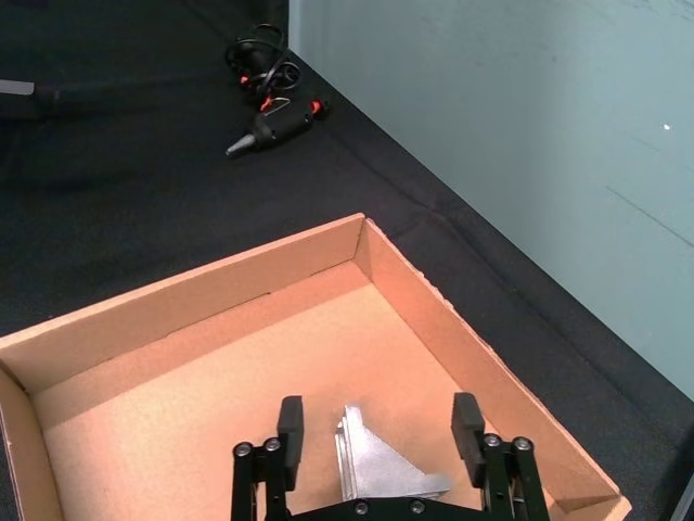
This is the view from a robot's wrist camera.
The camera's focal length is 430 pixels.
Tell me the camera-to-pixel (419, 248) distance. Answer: Pixel (419, 248) sits about 31.9 cm away.
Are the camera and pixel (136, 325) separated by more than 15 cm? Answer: yep
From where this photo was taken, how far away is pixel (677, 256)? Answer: Somewhere near 48.6 cm.
